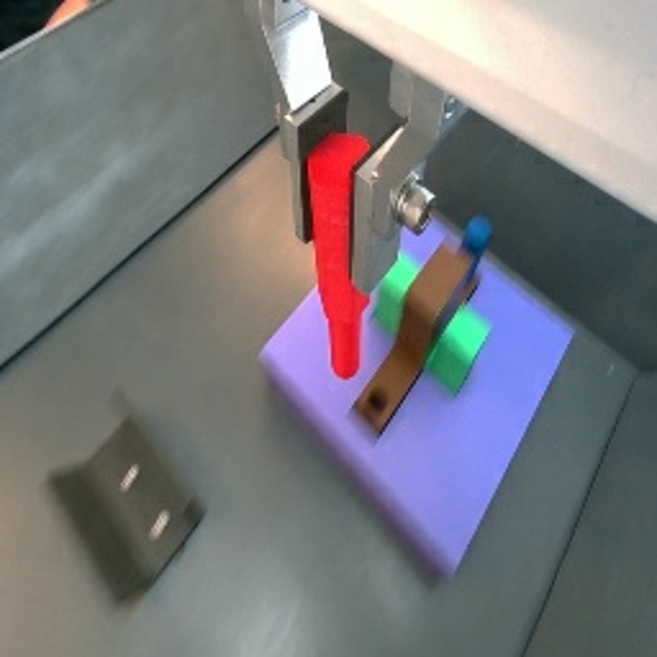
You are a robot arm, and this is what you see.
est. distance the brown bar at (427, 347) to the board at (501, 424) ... 9.2 cm
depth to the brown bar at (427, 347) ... 35.9 cm
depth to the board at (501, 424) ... 37.1 cm
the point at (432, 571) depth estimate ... 36.9 cm
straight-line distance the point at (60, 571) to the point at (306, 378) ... 26.5 cm
